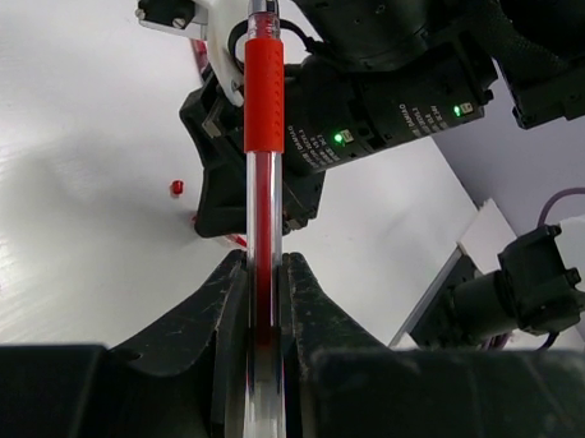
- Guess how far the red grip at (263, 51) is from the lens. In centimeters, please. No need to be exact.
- It's 13 cm away.
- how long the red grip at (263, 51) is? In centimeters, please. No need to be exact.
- I'd put the red grip at (263, 51) at 3 cm.
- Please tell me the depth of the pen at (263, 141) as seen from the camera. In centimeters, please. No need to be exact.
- 13 cm or so.
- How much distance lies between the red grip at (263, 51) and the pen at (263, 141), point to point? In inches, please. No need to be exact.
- I get 1 in.
